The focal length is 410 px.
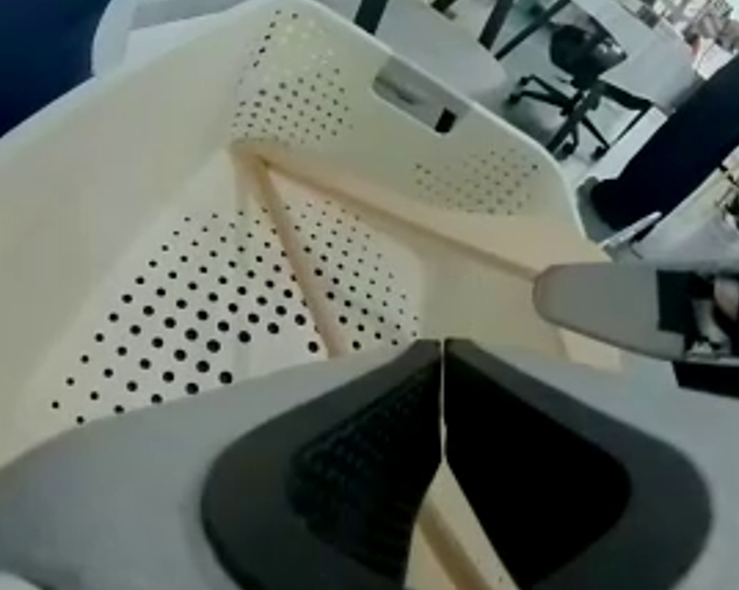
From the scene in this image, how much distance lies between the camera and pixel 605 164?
79.52 inches

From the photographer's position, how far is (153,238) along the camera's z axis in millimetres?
256

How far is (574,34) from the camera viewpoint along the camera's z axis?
160.1 cm

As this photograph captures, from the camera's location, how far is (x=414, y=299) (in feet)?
1.094

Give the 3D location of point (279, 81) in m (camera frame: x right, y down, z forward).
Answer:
(-0.070, -0.148, 0.274)

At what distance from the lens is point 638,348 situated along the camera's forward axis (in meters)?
0.131

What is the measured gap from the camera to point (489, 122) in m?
0.274

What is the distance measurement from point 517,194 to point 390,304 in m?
0.132

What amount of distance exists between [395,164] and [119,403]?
240 millimetres

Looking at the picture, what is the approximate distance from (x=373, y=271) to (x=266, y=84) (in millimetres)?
162

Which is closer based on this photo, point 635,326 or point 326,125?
point 635,326

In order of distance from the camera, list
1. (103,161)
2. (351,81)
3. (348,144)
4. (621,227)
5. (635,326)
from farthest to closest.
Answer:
(621,227), (348,144), (351,81), (103,161), (635,326)

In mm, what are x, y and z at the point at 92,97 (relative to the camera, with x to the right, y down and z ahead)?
(-104, -62, 130)

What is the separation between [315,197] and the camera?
12.99 inches

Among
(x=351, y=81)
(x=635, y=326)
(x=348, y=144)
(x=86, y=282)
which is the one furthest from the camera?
(x=348, y=144)

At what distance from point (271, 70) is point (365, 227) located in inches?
5.65

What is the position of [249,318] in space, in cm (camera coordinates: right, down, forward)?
(-7.4, 1.6, 27.1)

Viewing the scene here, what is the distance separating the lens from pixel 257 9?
0.206 m

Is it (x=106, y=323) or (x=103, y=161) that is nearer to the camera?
(x=103, y=161)

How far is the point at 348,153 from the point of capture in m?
0.315

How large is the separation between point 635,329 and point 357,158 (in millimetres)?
244

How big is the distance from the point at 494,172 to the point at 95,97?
267 mm
